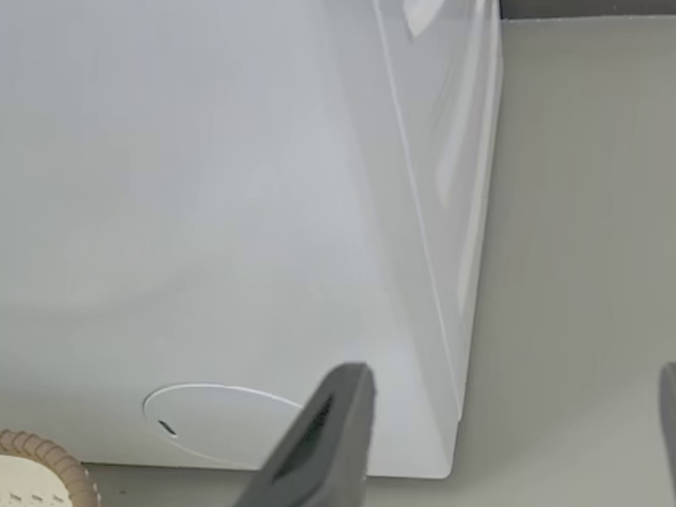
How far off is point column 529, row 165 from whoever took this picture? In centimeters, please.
67.1 cm.

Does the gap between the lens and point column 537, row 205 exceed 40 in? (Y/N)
N.

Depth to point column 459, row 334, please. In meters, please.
0.464 m.

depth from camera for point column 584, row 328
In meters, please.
0.532 m.

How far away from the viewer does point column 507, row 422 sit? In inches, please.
19.4 in.

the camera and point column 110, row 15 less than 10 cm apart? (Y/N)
N.

